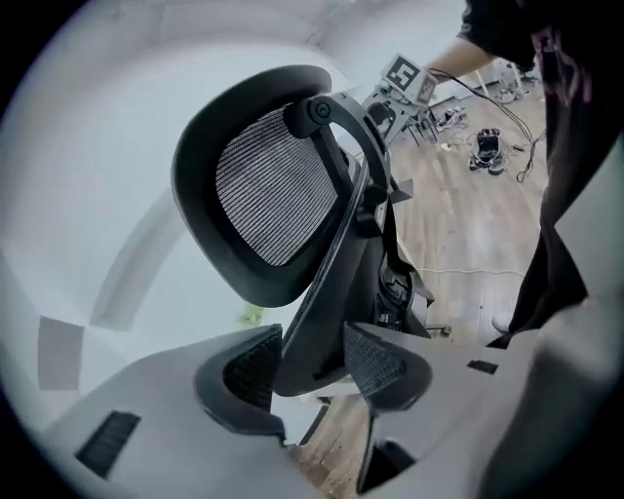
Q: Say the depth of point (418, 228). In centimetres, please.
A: Approx. 121.8 centimetres
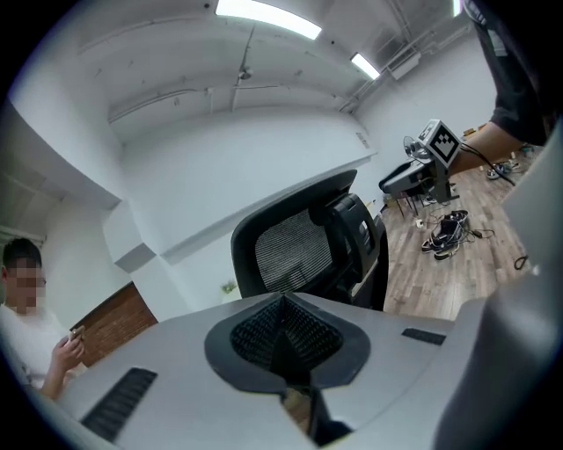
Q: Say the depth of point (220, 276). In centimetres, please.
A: Approx. 140.7 centimetres
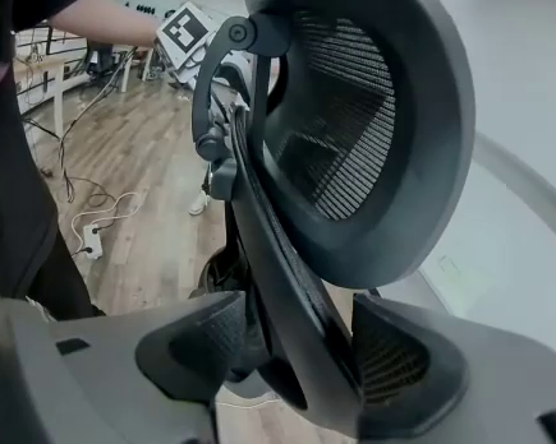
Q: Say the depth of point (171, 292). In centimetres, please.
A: Approx. 99.8 centimetres
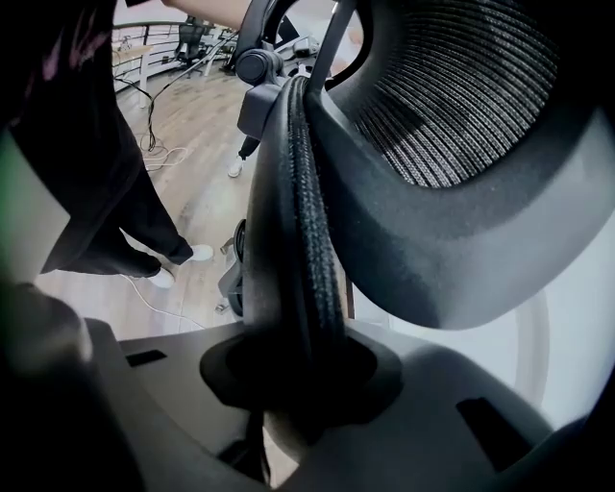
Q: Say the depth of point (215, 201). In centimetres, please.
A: Approx. 102.4 centimetres
